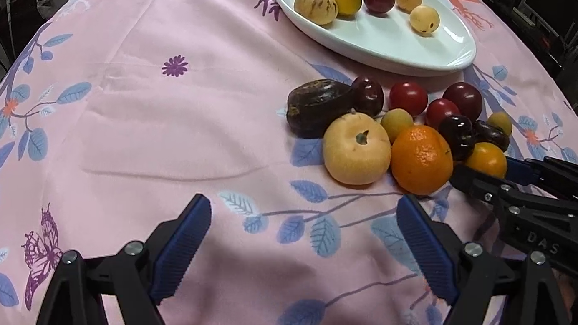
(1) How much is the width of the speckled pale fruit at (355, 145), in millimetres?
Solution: 42 mm.
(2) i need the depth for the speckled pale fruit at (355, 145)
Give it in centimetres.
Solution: 14.8 cm.
